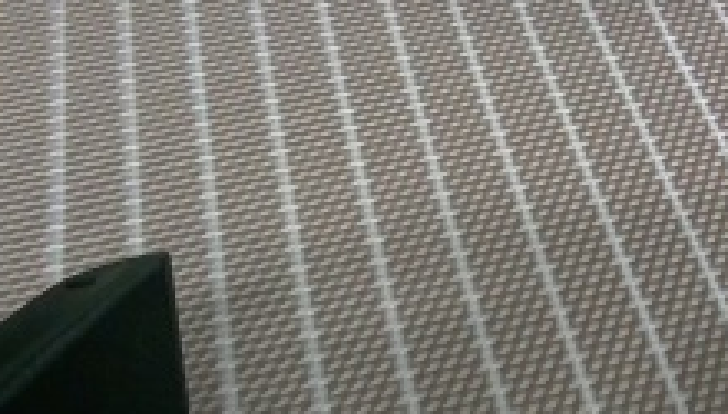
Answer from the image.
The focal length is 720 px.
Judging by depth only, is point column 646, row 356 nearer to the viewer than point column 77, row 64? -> yes
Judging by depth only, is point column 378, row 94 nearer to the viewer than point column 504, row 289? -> no
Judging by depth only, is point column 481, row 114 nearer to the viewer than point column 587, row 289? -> no
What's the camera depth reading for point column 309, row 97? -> Roughly 0.138 meters.
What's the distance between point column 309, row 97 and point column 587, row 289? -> Straight line: 0.062 meters.
